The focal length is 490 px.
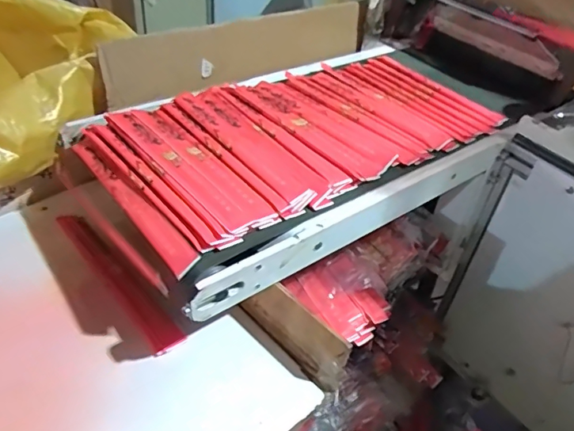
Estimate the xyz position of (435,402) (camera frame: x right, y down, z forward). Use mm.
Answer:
(338, 426, 1103)

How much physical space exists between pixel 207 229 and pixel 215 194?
5.3 cm

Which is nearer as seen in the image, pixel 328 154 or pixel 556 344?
pixel 328 154

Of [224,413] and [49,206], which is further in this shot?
[49,206]

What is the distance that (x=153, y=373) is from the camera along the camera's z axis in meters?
0.55

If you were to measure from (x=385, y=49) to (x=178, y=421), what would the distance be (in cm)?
79.0

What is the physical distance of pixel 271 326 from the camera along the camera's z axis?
1.936ft

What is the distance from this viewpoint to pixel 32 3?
2.640 feet

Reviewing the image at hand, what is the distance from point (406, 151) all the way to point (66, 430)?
0.52 m

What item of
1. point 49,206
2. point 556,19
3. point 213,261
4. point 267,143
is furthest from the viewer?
point 556,19

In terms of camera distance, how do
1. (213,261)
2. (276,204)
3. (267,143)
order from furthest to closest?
(267,143)
(276,204)
(213,261)

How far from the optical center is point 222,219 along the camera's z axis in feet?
1.76

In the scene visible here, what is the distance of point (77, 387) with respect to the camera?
531 millimetres

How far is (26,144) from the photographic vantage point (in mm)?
620

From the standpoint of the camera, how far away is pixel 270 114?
2.307ft

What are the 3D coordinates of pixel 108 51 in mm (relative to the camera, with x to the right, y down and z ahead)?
(-248, -228, 684)

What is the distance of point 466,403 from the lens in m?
1.03

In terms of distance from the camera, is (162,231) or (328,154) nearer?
(162,231)

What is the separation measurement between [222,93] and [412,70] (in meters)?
0.38

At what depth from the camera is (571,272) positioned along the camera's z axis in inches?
29.64

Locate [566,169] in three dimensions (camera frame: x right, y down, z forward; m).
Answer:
(0.403, -0.067, 0.692)

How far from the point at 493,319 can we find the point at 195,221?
638 millimetres

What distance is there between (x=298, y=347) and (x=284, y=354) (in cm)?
2.1
